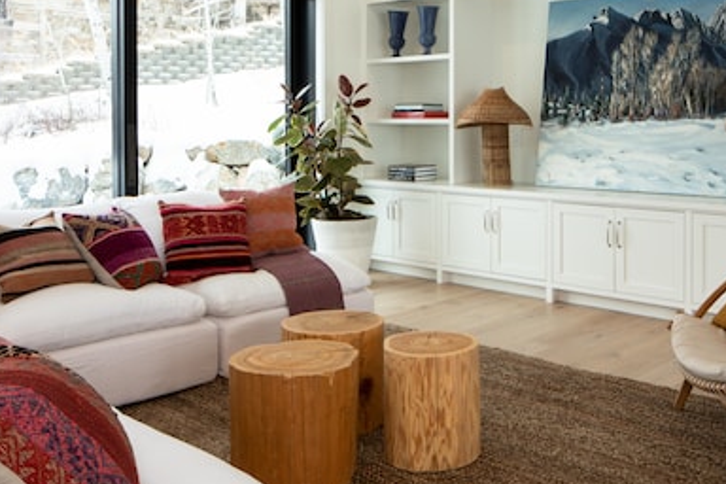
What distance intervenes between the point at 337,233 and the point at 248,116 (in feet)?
3.49

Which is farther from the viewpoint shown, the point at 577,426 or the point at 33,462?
the point at 577,426

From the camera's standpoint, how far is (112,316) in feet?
11.5

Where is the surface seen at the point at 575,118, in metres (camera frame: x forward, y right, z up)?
(5.56, 1.40, 0.82)

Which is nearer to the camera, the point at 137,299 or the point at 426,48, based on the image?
the point at 137,299

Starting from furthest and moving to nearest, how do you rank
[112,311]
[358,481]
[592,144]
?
[592,144]
[112,311]
[358,481]

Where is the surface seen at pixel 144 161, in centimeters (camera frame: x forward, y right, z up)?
(550, -135, 51)

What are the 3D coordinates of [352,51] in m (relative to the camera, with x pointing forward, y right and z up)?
(6.44, -0.08, 1.43)

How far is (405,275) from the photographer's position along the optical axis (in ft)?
20.9

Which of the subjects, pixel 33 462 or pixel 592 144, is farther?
pixel 592 144

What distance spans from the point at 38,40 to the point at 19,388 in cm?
401

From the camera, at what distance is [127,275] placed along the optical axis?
3.79 meters

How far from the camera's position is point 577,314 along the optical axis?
16.5 ft

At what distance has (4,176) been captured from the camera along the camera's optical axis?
4.95 metres

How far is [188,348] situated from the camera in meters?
3.72

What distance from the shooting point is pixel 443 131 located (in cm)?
661

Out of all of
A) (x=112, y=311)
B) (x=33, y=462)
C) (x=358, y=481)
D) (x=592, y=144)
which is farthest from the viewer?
(x=592, y=144)

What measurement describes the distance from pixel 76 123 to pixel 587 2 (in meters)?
3.26

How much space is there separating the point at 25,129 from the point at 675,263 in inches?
146

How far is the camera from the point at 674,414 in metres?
3.22

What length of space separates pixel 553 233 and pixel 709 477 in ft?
8.91

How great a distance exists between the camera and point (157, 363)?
362cm

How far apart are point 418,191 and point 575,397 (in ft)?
9.38
